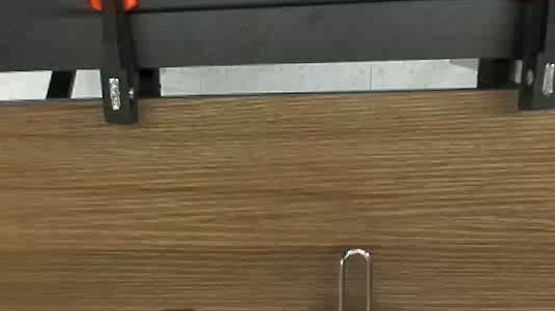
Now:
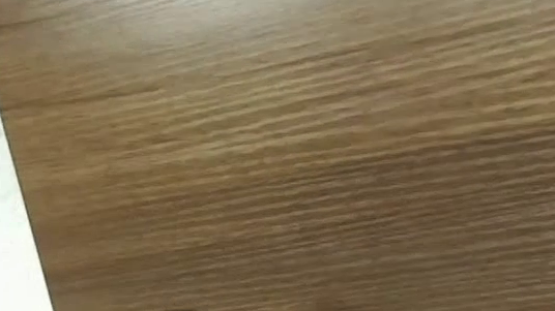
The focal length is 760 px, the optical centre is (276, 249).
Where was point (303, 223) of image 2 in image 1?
[68, 278]
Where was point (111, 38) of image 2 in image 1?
out of view
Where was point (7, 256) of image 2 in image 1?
out of view
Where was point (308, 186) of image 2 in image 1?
[73, 258]
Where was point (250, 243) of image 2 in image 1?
[35, 285]
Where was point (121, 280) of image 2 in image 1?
out of view
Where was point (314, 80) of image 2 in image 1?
[81, 199]
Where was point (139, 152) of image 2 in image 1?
out of view
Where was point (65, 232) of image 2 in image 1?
out of view
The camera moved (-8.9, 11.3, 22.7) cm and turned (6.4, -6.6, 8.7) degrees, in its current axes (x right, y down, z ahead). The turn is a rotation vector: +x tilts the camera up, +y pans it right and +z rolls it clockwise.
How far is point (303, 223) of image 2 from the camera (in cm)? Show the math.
In image 1: (68, 278)
Lens distortion: small
With the camera's turn undone = (68, 278) rotated by (-6.4, 6.6, -8.7) degrees = (170, 386)
Disparity in y = 386 - 223 = 163 px
Pixels from centre = 386 - 249 = 137 px
Depth = (focal length · move down - pixels from centre · move ahead) / disparity = (760 · 11.3 - 137 · 22.7) / 163 = (8588 - 3109.9) / 163 = 5478.1 / 163 = 33.6 cm
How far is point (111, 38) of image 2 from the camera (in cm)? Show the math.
In image 1: out of view, so can't triangulate
Depth by eye ≈ 32.2 cm
